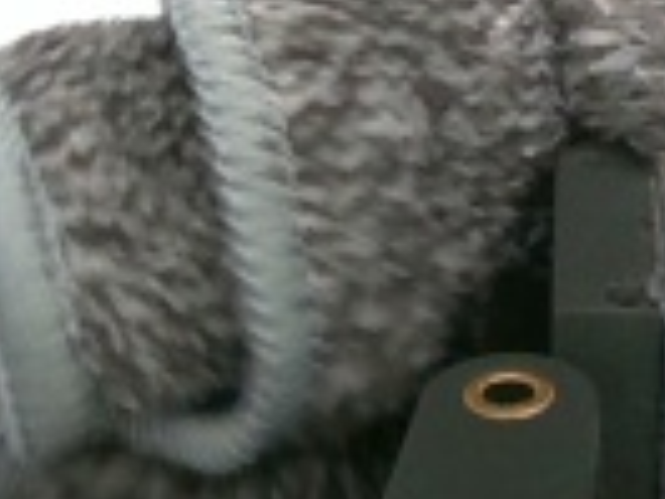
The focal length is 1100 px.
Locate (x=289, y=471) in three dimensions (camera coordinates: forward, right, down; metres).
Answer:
(0.098, -0.003, 0.019)

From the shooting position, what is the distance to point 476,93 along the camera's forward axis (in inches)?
3.69

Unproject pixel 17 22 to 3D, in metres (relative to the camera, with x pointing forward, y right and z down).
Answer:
(0.249, -0.064, -0.048)

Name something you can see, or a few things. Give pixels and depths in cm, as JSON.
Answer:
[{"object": "fuzzy grey sock", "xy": [365, 133], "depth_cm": 9.3}]

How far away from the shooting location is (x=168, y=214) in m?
0.10

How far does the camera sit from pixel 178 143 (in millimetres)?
96

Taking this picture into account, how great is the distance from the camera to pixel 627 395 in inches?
2.88

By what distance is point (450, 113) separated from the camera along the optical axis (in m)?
0.09

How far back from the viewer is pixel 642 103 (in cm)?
9.1

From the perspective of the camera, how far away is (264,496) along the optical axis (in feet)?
0.32

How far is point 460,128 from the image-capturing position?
0.308ft
